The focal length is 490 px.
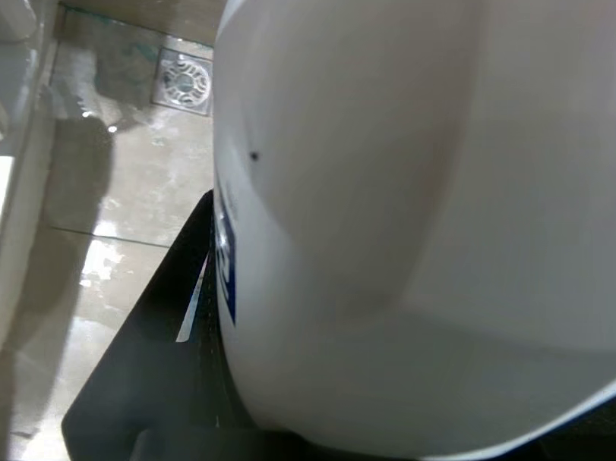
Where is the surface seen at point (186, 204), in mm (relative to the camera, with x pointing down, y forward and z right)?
(-47, 845, -216)

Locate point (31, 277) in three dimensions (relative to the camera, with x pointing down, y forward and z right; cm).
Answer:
(7.6, 75.7, -44.5)

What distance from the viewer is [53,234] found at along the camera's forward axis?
774mm

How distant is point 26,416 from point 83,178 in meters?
0.388

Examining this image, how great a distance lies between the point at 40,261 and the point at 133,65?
373 millimetres

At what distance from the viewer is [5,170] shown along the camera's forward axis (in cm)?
39.1

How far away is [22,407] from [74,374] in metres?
0.087

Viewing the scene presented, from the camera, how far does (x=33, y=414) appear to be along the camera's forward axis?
0.737 metres

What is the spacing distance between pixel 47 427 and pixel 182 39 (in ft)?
2.254

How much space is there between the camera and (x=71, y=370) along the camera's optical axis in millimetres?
762

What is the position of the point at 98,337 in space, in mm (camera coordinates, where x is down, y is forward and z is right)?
(175, 778, -344)

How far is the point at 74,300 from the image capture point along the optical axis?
30.49 inches

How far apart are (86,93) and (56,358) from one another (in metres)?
0.445

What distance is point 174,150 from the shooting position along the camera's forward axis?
2.794 ft

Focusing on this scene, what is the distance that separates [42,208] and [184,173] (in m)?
0.238

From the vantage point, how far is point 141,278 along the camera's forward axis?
0.811 metres

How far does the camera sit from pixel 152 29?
840 mm

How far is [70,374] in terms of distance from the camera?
76.0 cm
